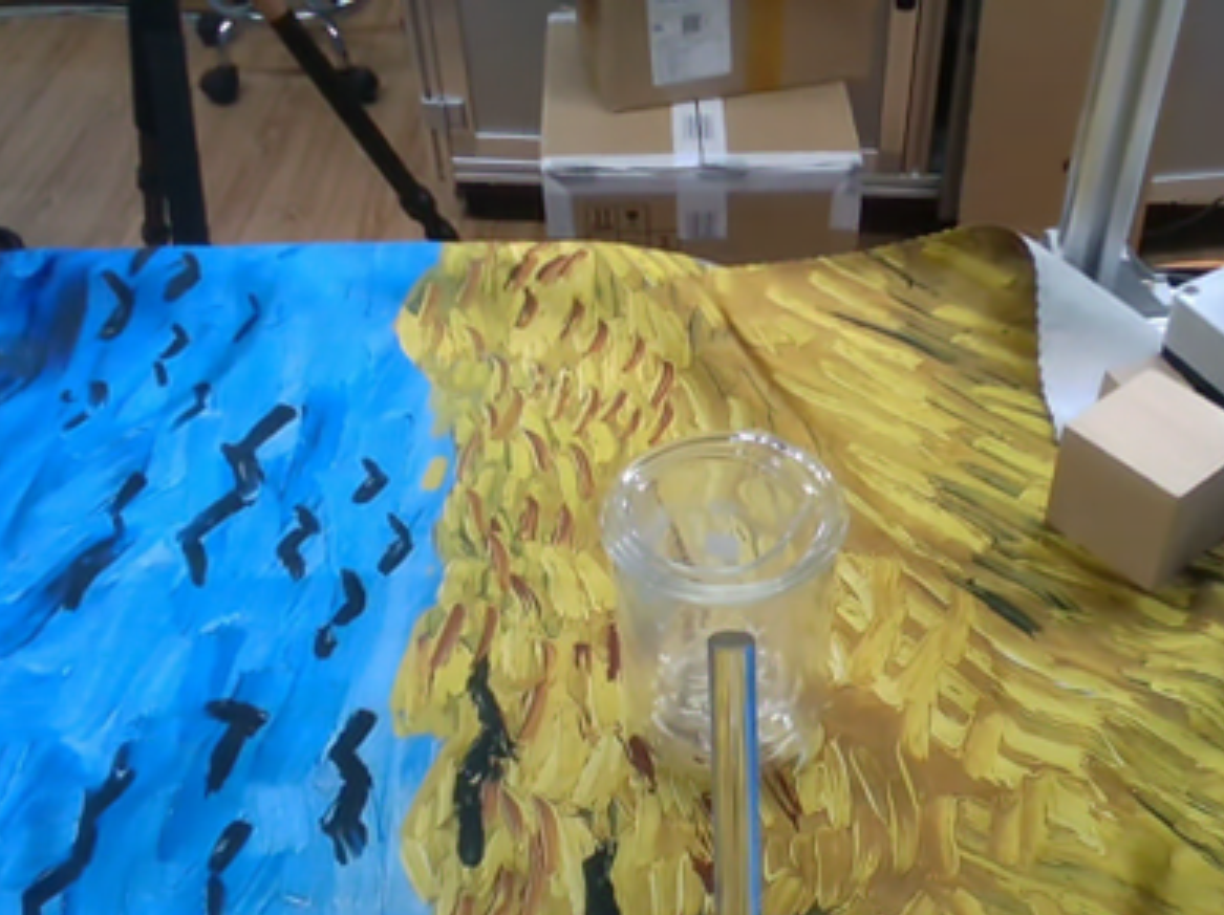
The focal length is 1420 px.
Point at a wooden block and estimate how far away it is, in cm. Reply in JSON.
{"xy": [1153, 470], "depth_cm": 57.6}
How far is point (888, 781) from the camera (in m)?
0.537
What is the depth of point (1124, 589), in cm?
60.8
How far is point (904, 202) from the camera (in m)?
2.168
